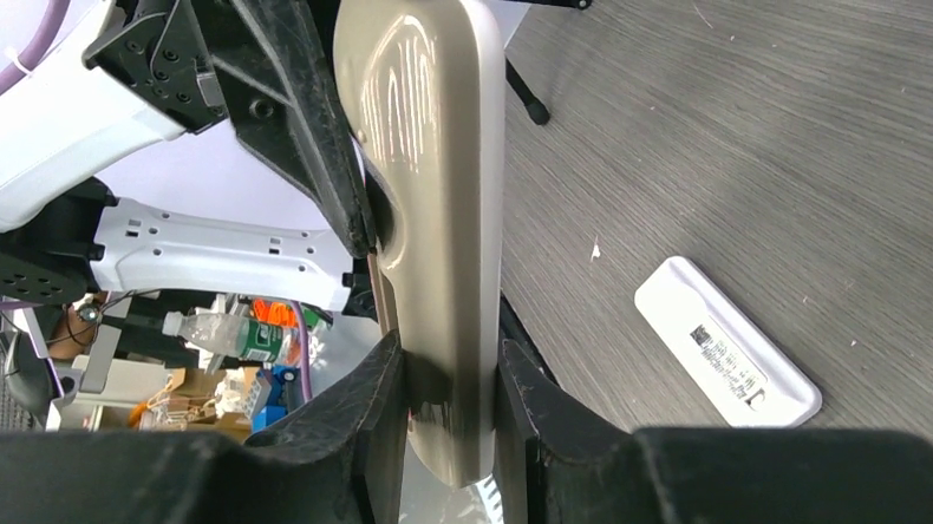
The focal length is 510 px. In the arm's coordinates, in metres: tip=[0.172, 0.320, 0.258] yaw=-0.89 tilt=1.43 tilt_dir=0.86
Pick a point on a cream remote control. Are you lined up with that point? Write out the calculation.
Cream remote control: pixel (757, 388)
Spot straight below the gripper: (796, 435)
Gap right in the image: about -0.006 m
Gap up in the image: about 0.024 m
Image right, in the arm's axes = (cos(yaw), sin(yaw)) = (cos(-0.89), sin(-0.89)) = (0.629, -0.777)
Image up, in the arm's axes = (-sin(yaw), cos(yaw)) = (0.777, 0.629)
Move = gap right * image right + gap up * image up = -0.006 * (0.629, -0.777) + 0.024 * (0.777, 0.629) = (0.015, 0.020) m
Target = tip + move = (0.172, 0.320) + (0.015, 0.020) = (0.187, 0.340) m
Distance to move = sqrt(0.015^2 + 0.020^2) = 0.025 m
Lined up (within 0.02 m)? 0.025 >= 0.02, so no
